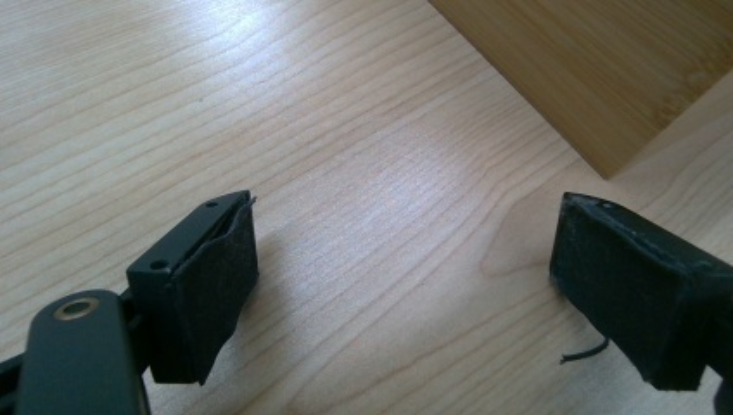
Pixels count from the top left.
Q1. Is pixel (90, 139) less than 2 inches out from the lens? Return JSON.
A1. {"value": false}

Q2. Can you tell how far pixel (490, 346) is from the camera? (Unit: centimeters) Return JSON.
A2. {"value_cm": 9.5}

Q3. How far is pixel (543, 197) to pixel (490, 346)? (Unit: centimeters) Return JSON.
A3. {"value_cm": 4.8}

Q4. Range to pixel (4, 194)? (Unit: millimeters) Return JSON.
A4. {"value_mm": 114}

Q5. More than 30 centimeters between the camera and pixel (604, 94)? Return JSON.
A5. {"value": false}

